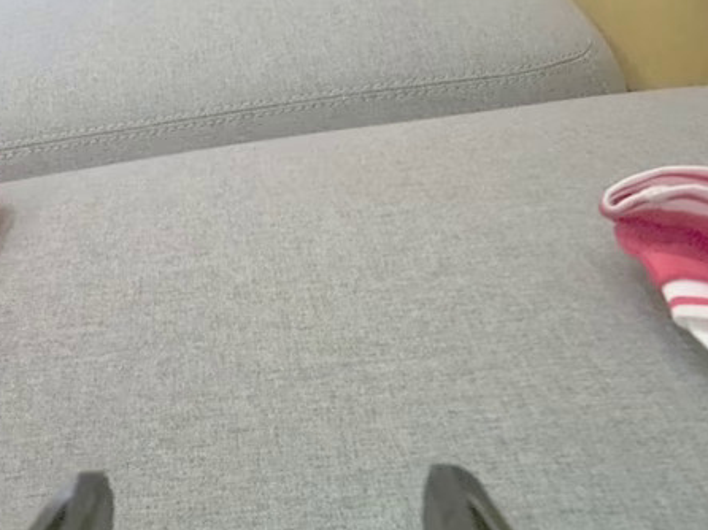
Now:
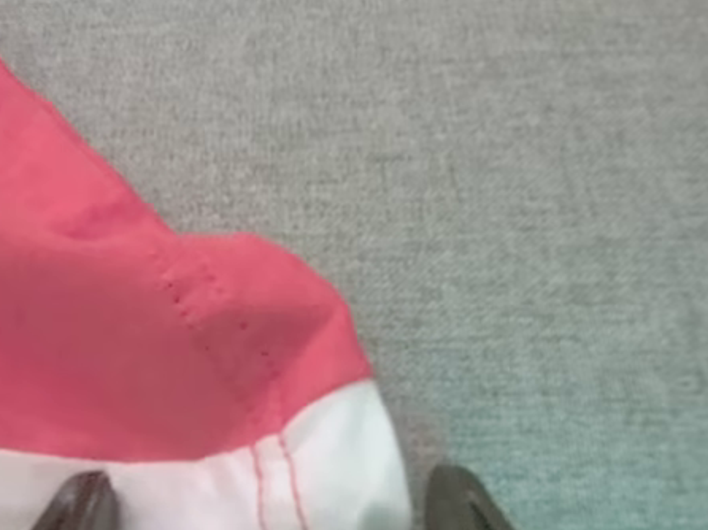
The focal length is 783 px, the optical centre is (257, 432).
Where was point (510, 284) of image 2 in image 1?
[307, 500]
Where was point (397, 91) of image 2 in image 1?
[246, 390]
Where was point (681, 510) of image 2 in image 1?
out of view
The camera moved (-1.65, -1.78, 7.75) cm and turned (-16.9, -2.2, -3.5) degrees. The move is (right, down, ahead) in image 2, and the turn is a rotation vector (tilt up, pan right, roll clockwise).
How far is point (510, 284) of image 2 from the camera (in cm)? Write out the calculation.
Same point in image 1: (307, 500)
Lens distortion: small
With the camera's turn undone = (307, 500) rotated by (16.9, 2.2, 3.5) degrees = (341, 270)
Shift in x = 341 - 510 = -169 px
Pixels from centre = 341 - 257 = 84 px
Depth = (focal length · move right - pixels from centre · move ahead) / shift = (783 · (-1.65) - 84 · 7.75) / (-169) = (-1291.95 - 651) / (-169) = -1942.95 / (-169) = 11.5 cm
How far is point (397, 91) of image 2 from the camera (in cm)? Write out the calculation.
Same point in image 1: (246, 390)
Lens distortion: small
With the camera's turn undone = (246, 390) rotated by (16.9, 2.2, 3.5) degrees = (287, 148)
Shift in x = 287 - 397 = -110 px
Pixels from centre = 287 - 257 = 30 px
Depth = (focal length · move right - pixels from centre · move ahead) / shift = (783 · (-1.65) - 30 · 7.75) / (-110) = (-1291.95 - 232.5) / (-110) = -1524.45 / (-110) = 13.9 cm
